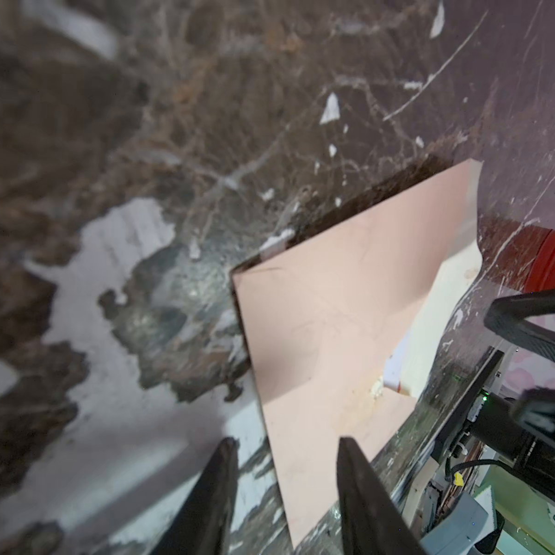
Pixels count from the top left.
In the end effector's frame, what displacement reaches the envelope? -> right by 1.6 cm; up by 3.3 cm; forward by 3.0 cm
